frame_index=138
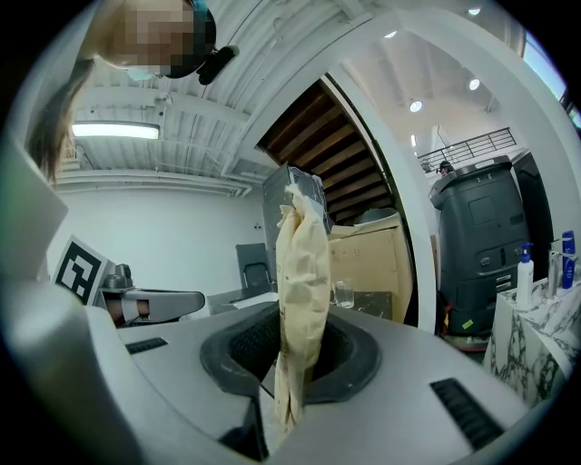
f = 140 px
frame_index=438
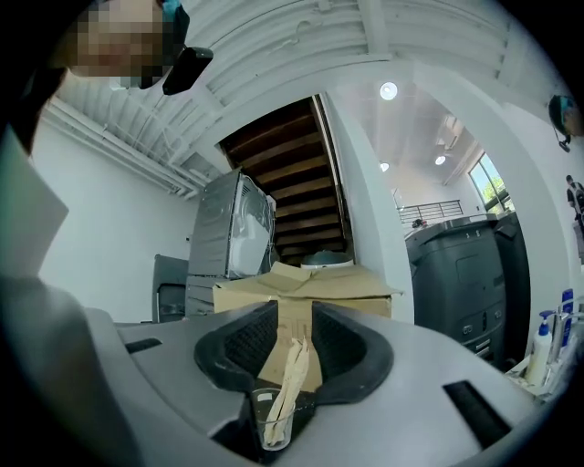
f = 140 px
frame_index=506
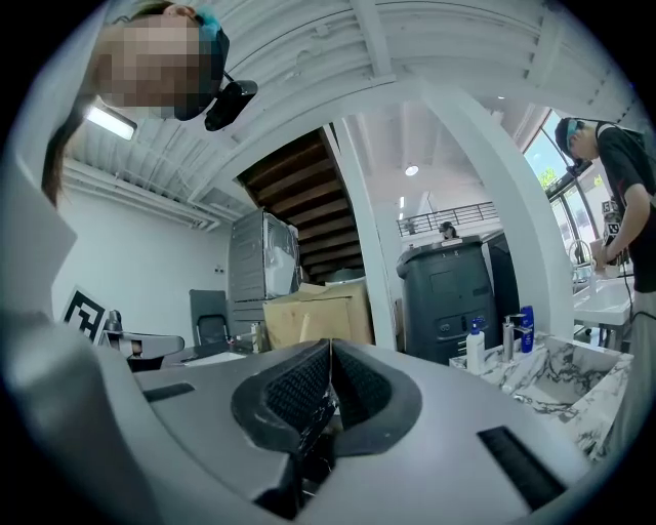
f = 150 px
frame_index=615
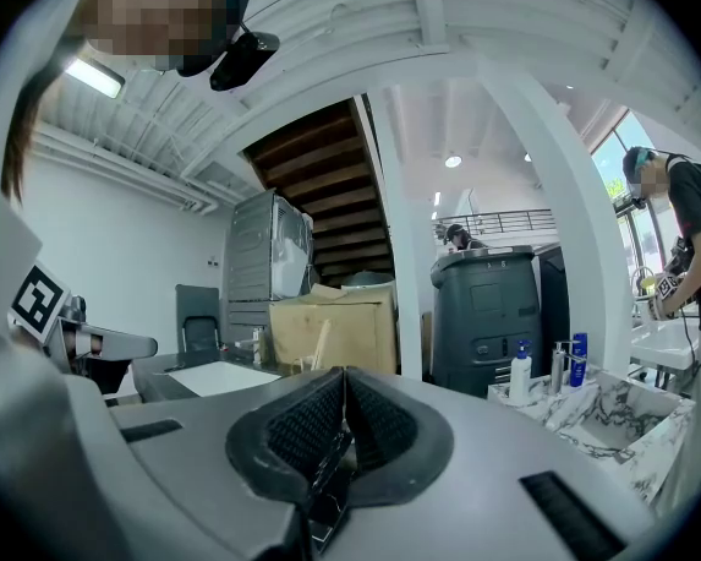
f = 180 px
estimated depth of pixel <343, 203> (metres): 1.98
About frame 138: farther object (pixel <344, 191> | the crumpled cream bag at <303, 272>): pixel <344, 191>
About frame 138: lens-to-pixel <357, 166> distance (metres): 1.78
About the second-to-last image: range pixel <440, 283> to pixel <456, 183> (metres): 5.41
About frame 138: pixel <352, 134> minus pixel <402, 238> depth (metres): 0.91
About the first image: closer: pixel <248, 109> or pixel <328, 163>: pixel <248, 109>
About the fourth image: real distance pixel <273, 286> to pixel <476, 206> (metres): 5.54
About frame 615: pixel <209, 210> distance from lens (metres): 2.17
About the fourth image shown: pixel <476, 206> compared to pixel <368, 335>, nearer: pixel <368, 335>
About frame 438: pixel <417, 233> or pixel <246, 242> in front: pixel <417, 233>
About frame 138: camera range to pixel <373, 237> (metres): 0.49
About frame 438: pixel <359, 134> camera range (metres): 0.62
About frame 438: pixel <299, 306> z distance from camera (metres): 0.27
